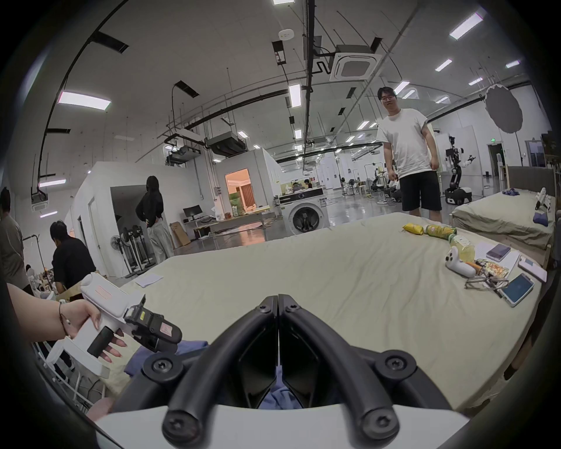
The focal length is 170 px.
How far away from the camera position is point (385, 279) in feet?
1.359

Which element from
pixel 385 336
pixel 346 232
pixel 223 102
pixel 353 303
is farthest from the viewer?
pixel 223 102

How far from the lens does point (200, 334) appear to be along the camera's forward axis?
0.359 m

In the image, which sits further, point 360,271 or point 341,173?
point 341,173

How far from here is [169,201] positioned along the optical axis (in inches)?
199.27

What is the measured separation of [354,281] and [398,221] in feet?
2.183

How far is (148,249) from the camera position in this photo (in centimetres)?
503.0

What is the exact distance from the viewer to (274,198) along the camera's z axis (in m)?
6.990

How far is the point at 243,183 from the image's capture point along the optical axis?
7.393 m

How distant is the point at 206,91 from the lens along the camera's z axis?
433.7 centimetres

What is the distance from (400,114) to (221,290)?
2017 millimetres

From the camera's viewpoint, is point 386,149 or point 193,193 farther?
point 193,193

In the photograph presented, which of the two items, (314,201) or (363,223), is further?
(314,201)

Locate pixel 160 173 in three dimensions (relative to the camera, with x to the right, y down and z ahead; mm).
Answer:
(-4287, -1839, 4724)

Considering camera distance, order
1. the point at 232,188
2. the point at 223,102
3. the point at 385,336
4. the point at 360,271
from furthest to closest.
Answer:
the point at 232,188 > the point at 223,102 > the point at 360,271 > the point at 385,336

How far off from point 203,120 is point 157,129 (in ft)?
11.510

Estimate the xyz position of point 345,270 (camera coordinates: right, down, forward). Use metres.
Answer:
(0.226, 0.160, 0.538)

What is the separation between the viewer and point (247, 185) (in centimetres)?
739.7

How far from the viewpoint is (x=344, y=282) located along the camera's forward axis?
47.4cm

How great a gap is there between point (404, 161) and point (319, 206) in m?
1.173

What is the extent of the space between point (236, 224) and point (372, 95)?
7.792 meters

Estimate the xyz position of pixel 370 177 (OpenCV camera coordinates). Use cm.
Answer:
(449.9, -239.6, 738.5)

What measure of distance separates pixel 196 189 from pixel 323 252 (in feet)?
23.447
